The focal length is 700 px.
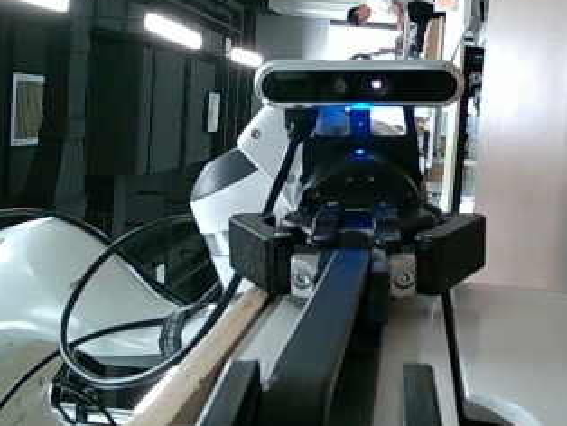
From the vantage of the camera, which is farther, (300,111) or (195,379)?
(300,111)

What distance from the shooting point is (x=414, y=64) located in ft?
1.161

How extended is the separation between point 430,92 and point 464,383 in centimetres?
17.0

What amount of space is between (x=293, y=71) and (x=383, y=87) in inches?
1.87

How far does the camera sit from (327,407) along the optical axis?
15.1 cm

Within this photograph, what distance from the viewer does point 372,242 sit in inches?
11.66

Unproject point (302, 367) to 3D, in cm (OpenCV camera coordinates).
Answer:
(0.5, 3.5, 16.3)

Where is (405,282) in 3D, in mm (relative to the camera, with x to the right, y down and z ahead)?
(51, 29, 290)

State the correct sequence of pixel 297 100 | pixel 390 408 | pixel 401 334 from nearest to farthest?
pixel 390 408
pixel 401 334
pixel 297 100

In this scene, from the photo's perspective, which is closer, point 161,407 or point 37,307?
point 161,407

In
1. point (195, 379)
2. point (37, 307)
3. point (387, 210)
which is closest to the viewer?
point (195, 379)

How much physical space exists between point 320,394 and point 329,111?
244mm

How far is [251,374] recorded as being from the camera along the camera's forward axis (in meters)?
0.160

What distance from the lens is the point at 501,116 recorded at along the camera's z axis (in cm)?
105.9

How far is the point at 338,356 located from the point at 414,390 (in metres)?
0.029

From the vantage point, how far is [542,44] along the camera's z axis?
28.95 inches

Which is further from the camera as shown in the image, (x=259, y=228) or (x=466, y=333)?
(x=259, y=228)

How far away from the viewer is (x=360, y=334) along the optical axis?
0.260m

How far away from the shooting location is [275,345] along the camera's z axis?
0.268m

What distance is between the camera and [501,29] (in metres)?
1.144

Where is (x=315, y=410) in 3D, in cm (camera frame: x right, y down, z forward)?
(0.7, 4.0, 14.8)

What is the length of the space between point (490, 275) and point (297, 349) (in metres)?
0.925

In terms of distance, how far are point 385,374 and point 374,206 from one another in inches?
4.83
